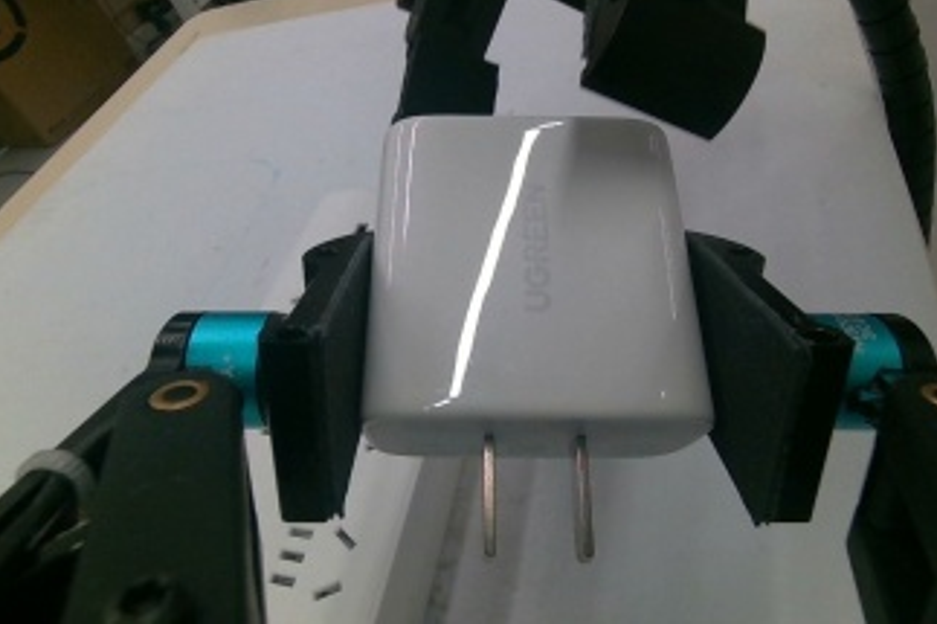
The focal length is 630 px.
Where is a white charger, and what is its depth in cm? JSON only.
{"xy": [535, 358], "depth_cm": 9.1}
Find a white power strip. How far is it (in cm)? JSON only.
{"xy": [352, 564], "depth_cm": 16.5}
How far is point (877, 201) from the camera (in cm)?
23.6
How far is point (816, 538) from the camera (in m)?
0.164
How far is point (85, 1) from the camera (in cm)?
259.4
